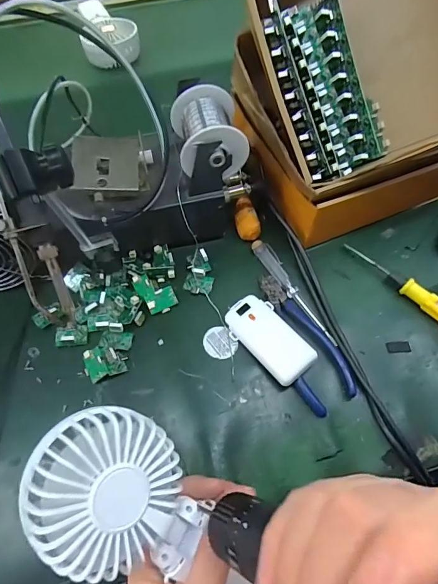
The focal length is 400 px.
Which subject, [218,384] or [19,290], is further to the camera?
[19,290]

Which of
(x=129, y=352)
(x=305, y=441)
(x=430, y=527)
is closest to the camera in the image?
(x=430, y=527)

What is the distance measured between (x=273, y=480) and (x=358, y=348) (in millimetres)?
148

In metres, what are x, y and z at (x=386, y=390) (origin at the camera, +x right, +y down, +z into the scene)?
(0.158, 0.093, 0.377)

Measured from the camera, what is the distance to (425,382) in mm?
385

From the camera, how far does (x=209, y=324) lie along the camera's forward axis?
407 millimetres

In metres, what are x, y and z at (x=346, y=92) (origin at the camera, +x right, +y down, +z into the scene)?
(0.122, -0.192, 0.377)

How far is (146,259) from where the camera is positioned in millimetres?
448

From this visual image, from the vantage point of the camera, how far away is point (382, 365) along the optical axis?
0.389 metres

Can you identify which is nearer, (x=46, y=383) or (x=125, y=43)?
(x=46, y=383)

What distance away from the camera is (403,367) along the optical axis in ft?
1.283

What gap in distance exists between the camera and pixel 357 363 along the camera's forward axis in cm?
38.6

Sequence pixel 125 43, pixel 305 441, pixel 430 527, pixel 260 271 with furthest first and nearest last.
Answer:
pixel 125 43 > pixel 260 271 > pixel 305 441 > pixel 430 527

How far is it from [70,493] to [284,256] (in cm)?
32.6

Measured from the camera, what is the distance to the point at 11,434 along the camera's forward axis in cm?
36.1

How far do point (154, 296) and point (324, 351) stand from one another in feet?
0.595

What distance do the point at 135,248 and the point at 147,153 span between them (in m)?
0.105

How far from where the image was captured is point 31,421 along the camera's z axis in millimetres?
366

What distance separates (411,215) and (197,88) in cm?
29.6

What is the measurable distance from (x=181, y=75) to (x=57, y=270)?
66.3 cm

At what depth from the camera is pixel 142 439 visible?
0.764 ft

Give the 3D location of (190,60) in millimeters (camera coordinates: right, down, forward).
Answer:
(-58, -469, 790)

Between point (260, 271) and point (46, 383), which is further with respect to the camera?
point (260, 271)
